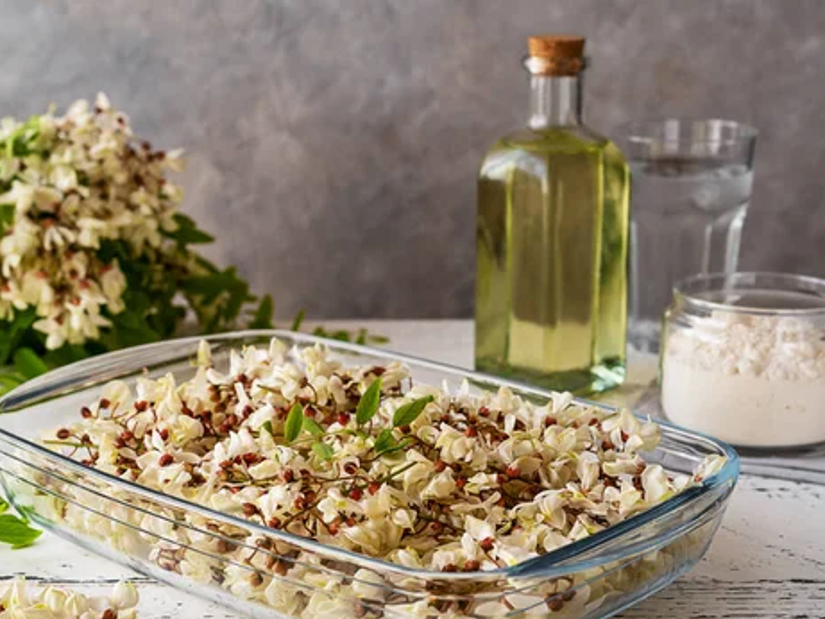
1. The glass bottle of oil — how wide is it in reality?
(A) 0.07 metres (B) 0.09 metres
B
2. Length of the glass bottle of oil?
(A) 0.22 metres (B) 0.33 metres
A
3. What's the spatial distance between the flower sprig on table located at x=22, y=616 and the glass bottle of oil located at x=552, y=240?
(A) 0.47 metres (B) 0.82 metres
A
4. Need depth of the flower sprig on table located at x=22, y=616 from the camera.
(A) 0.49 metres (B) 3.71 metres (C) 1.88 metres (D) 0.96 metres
D
